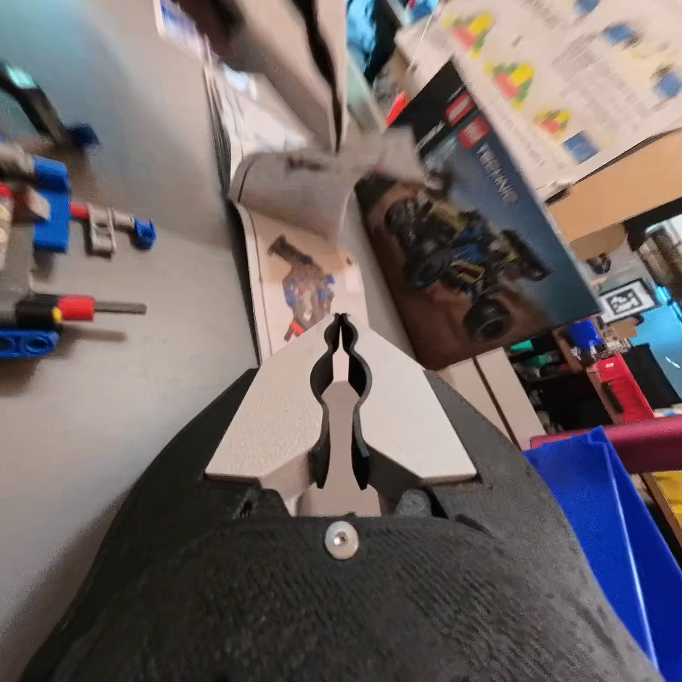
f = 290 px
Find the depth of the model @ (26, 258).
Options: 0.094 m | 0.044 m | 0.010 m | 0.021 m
0.094 m

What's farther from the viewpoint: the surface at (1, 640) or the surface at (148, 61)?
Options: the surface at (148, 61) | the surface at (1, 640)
the surface at (148, 61)

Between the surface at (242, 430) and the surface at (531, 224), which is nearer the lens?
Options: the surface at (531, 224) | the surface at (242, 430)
the surface at (242, 430)

